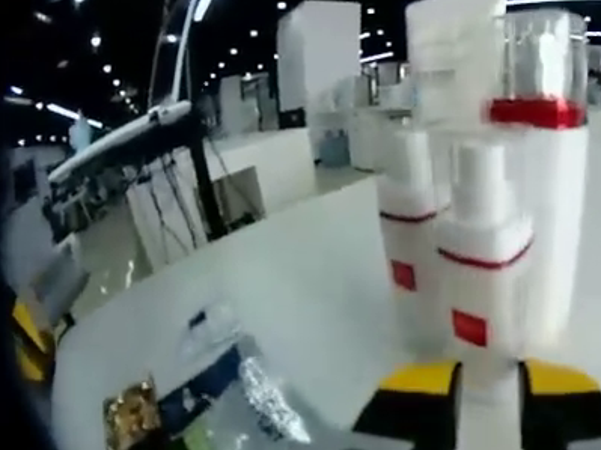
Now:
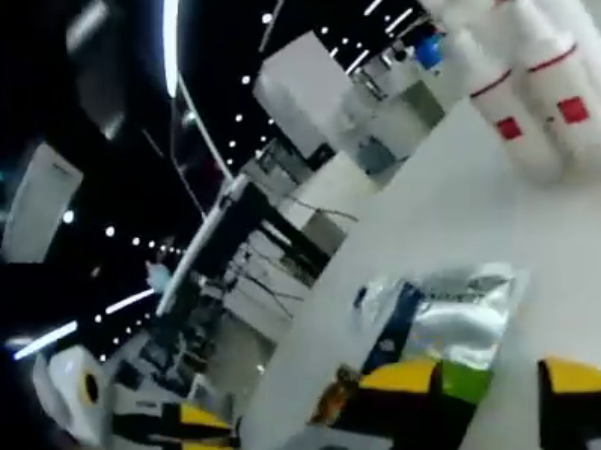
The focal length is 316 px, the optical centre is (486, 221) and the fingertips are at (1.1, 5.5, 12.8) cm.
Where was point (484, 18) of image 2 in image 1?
[463, 122]
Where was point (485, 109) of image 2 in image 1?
[388, 237]
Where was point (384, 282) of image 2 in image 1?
[224, 323]
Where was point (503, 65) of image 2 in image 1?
[441, 198]
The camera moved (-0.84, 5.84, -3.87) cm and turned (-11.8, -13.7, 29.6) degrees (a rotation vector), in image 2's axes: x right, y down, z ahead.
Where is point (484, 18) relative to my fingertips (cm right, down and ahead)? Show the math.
Same point in image 1: (463, 122)
Lens distortion: too large to triangulate
Estimated depth ≈ 16.2 cm
Right of the camera ≈ -0.1 cm
Down from the camera ≈ -12.2 cm
From the fingertips = (right, down, depth) - fingertips = (-0.1, -12.2, 16.2) - (1.1, 5.5, 12.8) = (-1.2, -17.7, 3.4) cm
Between the fingers? no
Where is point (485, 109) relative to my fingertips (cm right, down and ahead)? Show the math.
Same point in image 1: (388, 237)
Lens distortion: too large to triangulate
Estimated depth ≈ 18.1 cm
Right of the camera ≈ 0.0 cm
Down from the camera ≈ -6.8 cm
From the fingertips = (right, down, depth) - fingertips = (0.0, -6.8, 18.1) - (1.1, 5.5, 12.8) = (-1.1, -12.3, 5.3) cm
Between the fingers? no
